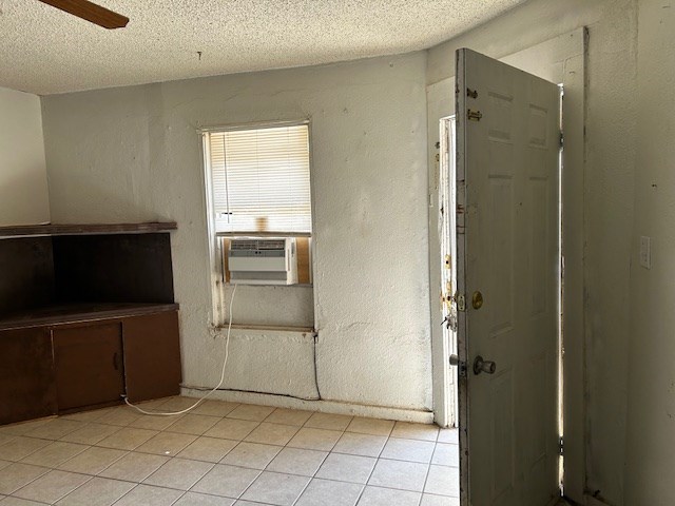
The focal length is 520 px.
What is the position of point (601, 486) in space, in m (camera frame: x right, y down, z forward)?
(1.19, 1.05, 2.34)

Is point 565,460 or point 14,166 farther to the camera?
point 14,166

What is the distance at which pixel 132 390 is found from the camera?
3.96 meters

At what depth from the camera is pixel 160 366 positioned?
407 centimetres

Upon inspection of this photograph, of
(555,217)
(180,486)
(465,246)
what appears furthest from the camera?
(180,486)

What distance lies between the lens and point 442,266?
11.0ft

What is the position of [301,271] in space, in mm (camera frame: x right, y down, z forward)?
(-272, 138, 3887)

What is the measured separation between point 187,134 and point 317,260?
1399 millimetres

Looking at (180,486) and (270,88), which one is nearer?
(180,486)

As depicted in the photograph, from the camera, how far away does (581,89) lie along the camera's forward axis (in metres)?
2.26

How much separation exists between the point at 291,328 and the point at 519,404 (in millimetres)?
2037

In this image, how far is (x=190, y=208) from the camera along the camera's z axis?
13.1ft

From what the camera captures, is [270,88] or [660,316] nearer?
[660,316]

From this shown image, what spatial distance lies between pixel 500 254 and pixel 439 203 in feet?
4.39

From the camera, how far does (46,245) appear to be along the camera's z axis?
4289 millimetres

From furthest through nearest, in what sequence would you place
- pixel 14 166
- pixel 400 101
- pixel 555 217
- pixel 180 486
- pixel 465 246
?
pixel 14 166
pixel 400 101
pixel 180 486
pixel 555 217
pixel 465 246

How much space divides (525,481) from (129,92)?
3788 mm

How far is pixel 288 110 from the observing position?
12.1 ft

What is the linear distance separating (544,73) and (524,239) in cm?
84

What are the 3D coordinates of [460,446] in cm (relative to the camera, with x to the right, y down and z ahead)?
(45, 71, 192)

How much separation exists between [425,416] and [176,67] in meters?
2.95

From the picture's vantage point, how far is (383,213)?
352cm

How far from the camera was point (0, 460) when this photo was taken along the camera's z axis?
3164mm
